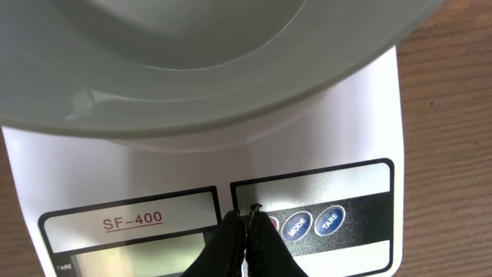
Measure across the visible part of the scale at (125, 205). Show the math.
Real size ~ 15.0 cm
Edge pixels: (31, 235), (403, 159)
Size in the image = sqrt((403 - 31)**2 + (235 - 159)**2) = 380 px
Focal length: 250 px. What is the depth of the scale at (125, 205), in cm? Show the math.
Distance = focal length * real size / size in the image = 250 * 15.0 / 380 = 9.9 cm
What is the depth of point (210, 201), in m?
0.098
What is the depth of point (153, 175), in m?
0.094
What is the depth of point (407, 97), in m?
0.123
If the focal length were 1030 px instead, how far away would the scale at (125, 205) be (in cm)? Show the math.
Distance = focal length * real size / size in the image = 1030 * 15.0 / 380 = 40.7 cm
